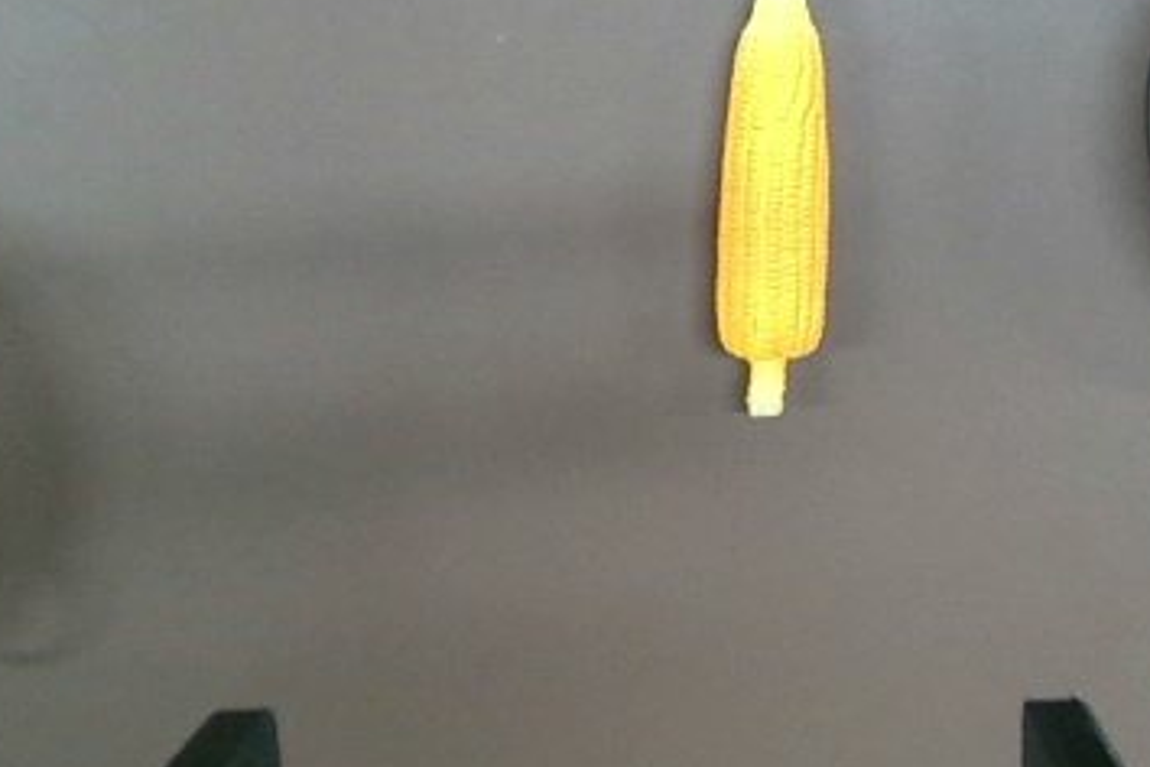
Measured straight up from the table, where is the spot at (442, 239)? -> Its height is 0.0 cm.
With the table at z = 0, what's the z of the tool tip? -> The tips are 44.4 cm up.
